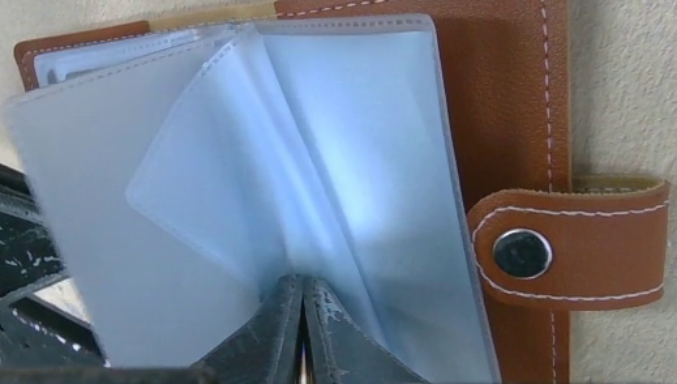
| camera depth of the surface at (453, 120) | 112 millimetres. |
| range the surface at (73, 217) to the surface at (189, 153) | 32 millimetres. |
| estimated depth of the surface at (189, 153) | 135 millimetres. |
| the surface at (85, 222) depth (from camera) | 135 millimetres. |
